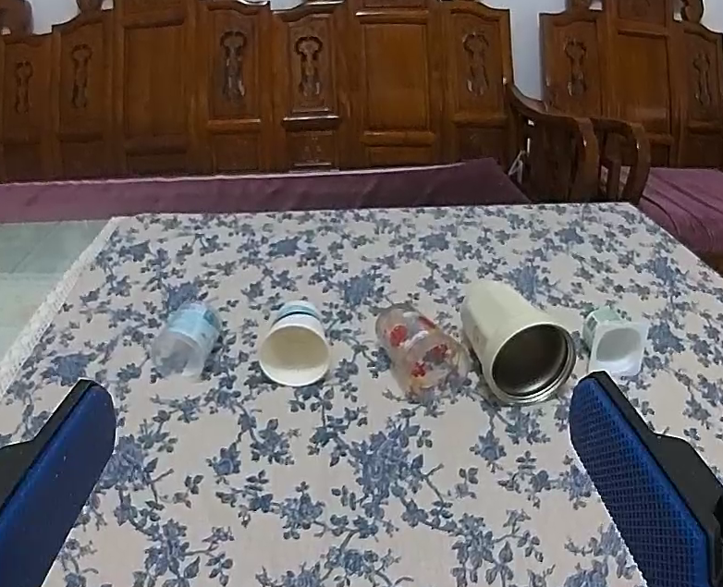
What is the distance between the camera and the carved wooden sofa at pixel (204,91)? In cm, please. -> Looks like 153.5 centimeters.
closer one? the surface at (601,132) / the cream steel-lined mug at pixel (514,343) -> Going with the cream steel-lined mug at pixel (514,343).
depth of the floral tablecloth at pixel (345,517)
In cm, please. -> About 42.5 centimeters.
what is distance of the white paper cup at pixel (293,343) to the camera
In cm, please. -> 56.5 centimeters, roughly.
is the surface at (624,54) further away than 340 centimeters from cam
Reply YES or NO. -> NO
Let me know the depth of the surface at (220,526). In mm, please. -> 414 millimeters or so.
